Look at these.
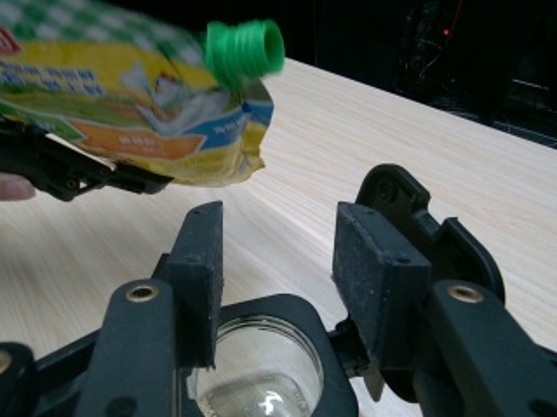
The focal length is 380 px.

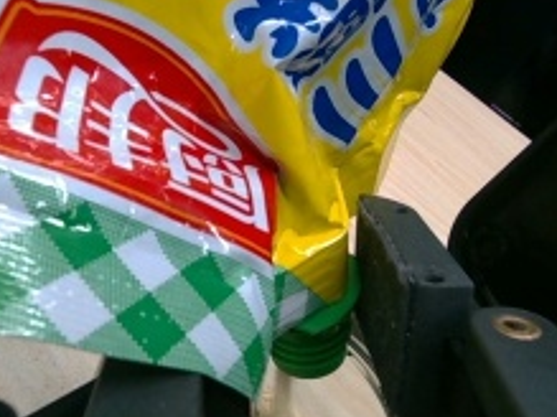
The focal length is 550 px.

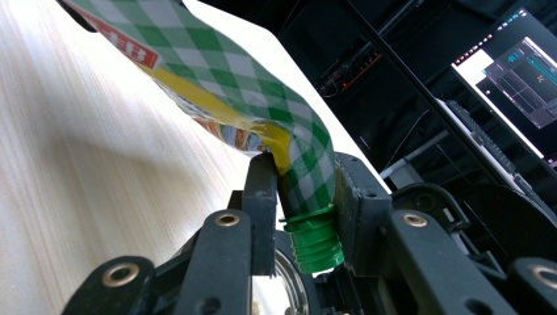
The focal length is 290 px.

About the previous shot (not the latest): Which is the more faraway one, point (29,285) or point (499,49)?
point (499,49)
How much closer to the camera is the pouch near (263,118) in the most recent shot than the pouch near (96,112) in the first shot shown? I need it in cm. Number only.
6.5
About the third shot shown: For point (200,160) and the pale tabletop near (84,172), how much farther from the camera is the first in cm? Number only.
7.8
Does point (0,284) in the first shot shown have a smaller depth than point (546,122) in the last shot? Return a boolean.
True
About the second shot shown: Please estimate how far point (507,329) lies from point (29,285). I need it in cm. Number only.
5.8
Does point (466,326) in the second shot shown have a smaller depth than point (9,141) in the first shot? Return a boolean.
True
